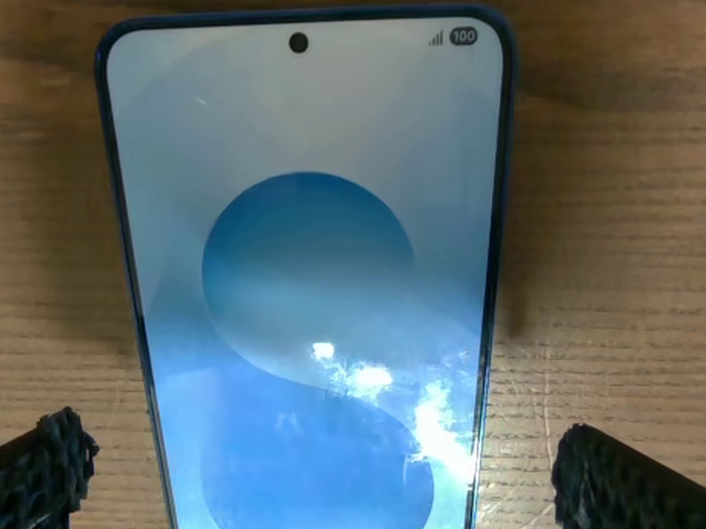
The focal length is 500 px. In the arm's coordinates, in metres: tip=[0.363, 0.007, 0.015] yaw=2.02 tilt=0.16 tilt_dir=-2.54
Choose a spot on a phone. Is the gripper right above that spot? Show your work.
Phone: pixel (308, 125)
Where the gripper would land: (318, 405)
Offset right in the picture: about -0.002 m
Offset up in the picture: about 0.060 m
Picture right, in the arm's axes = (cos(yaw), sin(yaw)) = (cos(2.02), sin(2.02)) = (-0.434, 0.901)
Picture up, in the arm's axes = (-sin(yaw), cos(yaw)) = (-0.901, -0.434)
Move = offset right * picture right + offset up * picture up = -0.002 * (-0.434, 0.901) + 0.060 * (-0.901, -0.434) = (-0.053, -0.028) m
Goal = tip + move = (0.363, 0.007) + (-0.053, -0.028) = (0.310, -0.021) m
Distance to move = sqrt((-0.053)^2 + (-0.028)^2) = 0.060 m
Lined up (within 0.02 m)? 0.060 >= 0.02, so no
